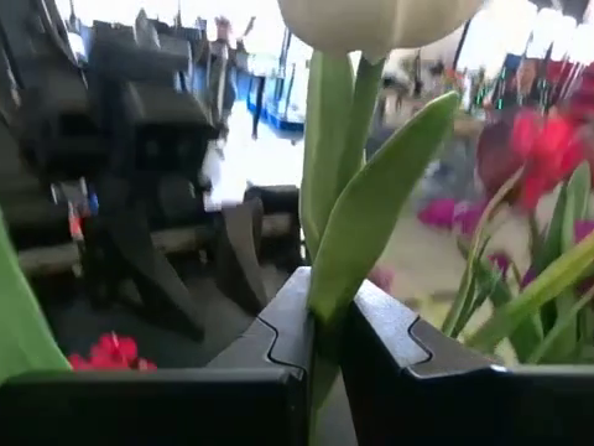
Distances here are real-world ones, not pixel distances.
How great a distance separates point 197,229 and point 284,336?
18.9 cm

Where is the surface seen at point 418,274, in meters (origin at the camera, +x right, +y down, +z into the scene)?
(0.706, 0.297, 2.347)

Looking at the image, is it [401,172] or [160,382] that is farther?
[401,172]

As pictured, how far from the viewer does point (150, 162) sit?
0.230m

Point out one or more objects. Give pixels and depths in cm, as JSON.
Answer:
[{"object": "leaf", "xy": [331, 279], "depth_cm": 8.7}]

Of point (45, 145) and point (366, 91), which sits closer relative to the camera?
point (366, 91)

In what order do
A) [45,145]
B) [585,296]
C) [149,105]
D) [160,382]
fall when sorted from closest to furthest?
[160,382] → [585,296] → [149,105] → [45,145]

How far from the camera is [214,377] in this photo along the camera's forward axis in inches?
1.39

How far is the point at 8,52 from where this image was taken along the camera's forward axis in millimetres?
299

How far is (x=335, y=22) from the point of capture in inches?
3.15

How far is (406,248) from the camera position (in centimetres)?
269.6

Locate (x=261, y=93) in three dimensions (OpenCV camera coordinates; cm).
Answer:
(-38.6, -141.3, 437.9)

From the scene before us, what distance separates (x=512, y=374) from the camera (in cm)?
3.6

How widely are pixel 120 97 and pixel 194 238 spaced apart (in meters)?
0.093

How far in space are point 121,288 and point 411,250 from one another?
102.14 inches

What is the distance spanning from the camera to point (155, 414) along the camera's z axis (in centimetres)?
3.5

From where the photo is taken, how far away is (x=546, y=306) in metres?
0.191

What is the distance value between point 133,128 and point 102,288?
8.7cm
